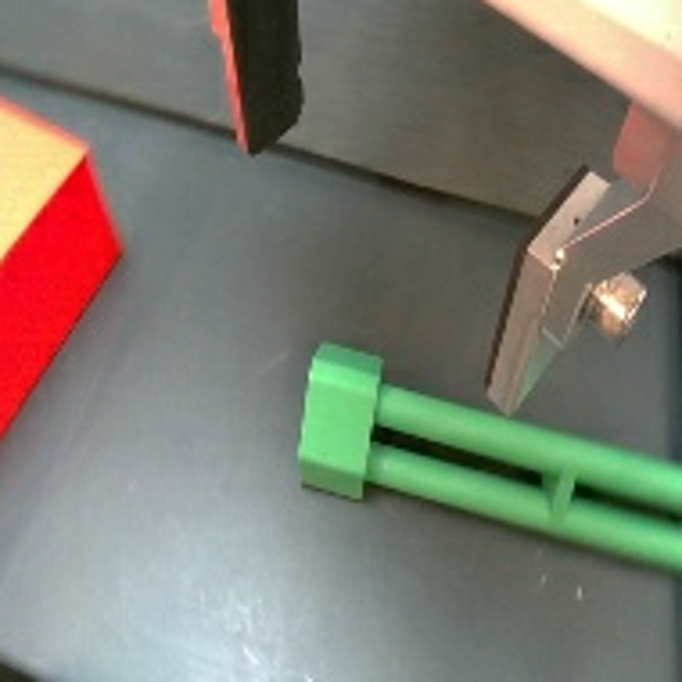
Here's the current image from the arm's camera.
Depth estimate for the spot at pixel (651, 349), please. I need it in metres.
0.251 metres
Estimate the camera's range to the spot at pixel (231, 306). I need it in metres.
0.261 metres
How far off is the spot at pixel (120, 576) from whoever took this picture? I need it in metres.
0.209 metres
